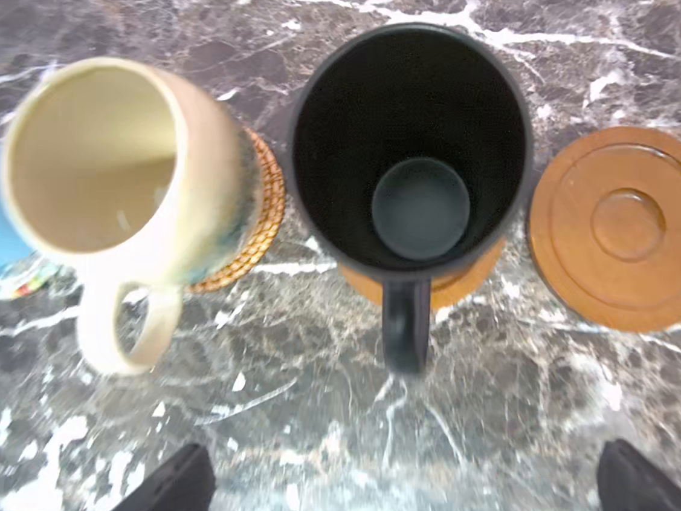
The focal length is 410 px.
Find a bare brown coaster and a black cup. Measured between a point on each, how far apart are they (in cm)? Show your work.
Bare brown coaster: pixel (632, 228), depth ≈ 23.1 cm
Black cup: pixel (409, 152), depth ≈ 23.8 cm
Gap in the image plane ≈ 13.3 cm
Depth gap = 23.8 - 23.1 = 0.7 cm
Distance = √(gap in the image plane² + depth gap²) = √(13.3² + 0.7²) = 13.3 cm
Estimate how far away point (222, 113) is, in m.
0.200
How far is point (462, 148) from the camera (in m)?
0.215
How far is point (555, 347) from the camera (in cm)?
23.3
